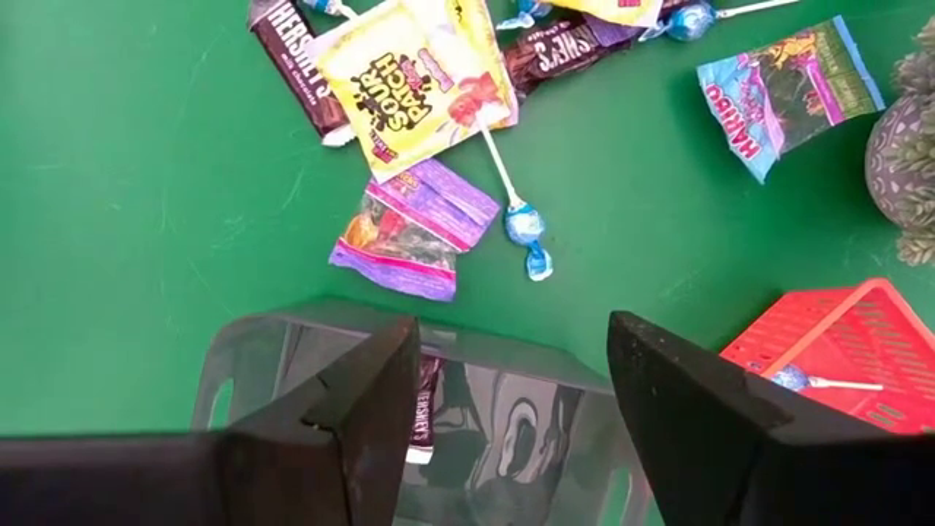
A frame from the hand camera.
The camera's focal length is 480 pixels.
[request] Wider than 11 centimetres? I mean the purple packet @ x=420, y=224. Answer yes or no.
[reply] No.
